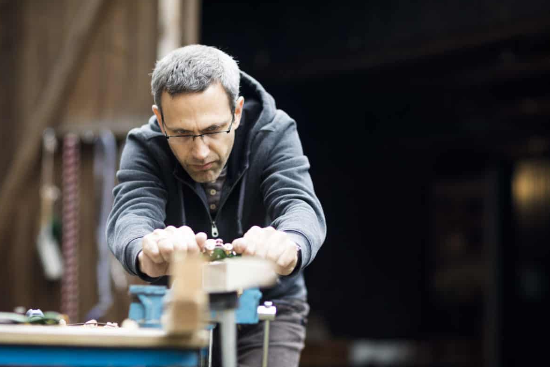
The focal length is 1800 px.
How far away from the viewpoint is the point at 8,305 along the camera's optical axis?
10.0 meters

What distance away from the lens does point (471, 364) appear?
16.3 meters

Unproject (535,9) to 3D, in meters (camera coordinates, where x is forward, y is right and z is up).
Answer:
(9.78, 1.41, 0.95)

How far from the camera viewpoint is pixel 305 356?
50.8ft

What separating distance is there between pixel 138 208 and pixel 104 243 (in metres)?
4.98

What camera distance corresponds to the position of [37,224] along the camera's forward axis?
32.8ft

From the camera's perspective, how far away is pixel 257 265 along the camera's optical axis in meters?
3.67

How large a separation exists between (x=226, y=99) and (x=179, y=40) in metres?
4.95

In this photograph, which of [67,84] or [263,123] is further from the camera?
[67,84]

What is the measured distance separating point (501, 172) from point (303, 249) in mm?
10976

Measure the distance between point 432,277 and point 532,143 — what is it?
401 centimetres

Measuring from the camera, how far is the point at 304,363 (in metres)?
15.4

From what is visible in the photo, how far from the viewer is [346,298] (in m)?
17.5

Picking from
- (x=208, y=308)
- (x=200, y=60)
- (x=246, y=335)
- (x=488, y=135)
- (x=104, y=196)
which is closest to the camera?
(x=208, y=308)

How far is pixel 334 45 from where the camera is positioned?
1195 cm

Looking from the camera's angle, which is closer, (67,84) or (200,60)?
(200,60)

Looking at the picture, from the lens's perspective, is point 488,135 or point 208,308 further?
point 488,135

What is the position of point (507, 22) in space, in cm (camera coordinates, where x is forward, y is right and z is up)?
(1006, 130, 90)

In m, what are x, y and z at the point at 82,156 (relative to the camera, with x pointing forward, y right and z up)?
(9.86, -1.05, 0.15)

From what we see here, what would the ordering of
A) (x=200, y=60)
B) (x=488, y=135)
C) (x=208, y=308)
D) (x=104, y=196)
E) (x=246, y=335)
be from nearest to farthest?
(x=208, y=308), (x=200, y=60), (x=246, y=335), (x=104, y=196), (x=488, y=135)

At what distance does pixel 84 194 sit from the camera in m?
9.84

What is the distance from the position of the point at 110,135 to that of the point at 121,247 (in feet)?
17.6

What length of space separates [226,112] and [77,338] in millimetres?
1294
